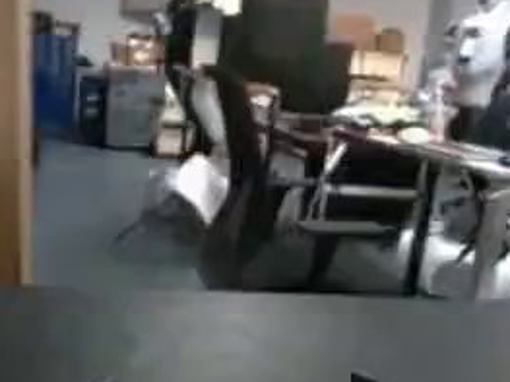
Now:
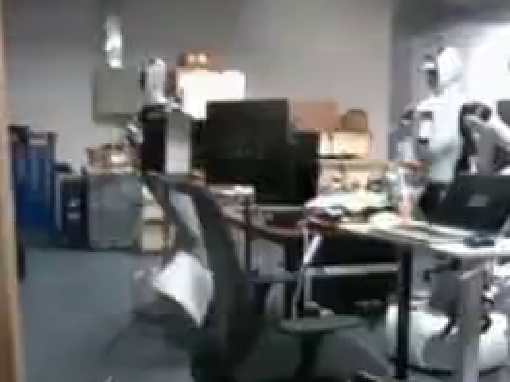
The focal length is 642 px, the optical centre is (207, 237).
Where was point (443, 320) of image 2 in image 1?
[458, 248]
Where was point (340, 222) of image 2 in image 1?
[368, 132]
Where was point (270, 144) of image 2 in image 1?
[302, 49]
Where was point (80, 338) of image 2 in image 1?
[88, 231]
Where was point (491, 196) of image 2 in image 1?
out of view
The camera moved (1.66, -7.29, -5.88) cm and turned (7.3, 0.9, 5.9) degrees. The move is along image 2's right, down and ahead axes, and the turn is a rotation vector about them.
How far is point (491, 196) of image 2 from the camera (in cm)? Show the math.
Match in image 1: out of view, so can't triangulate
Estimated depth ≈ 198.4 cm
